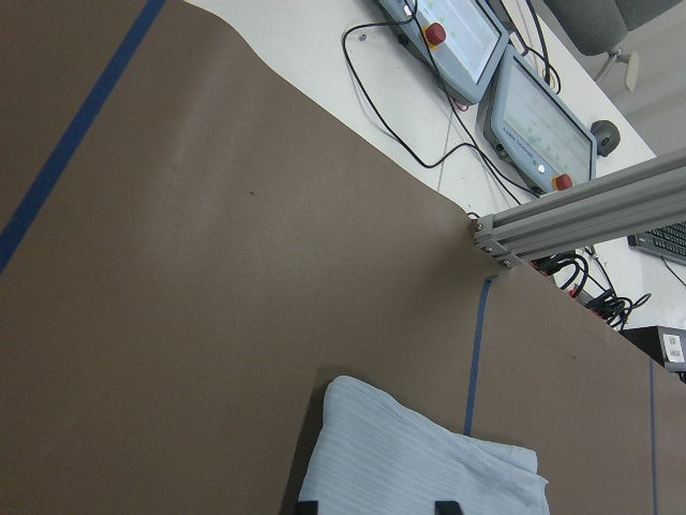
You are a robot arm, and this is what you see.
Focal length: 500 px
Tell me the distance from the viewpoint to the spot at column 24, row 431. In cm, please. Roughly 25.9 centimetres.
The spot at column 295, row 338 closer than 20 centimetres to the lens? No.
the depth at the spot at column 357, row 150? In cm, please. Roughly 46.4 centimetres.
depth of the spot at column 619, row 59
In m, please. Roughly 1.917 metres.
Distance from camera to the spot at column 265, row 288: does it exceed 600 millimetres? No.
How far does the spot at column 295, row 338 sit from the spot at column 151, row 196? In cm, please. Roughly 14.3 centimetres.
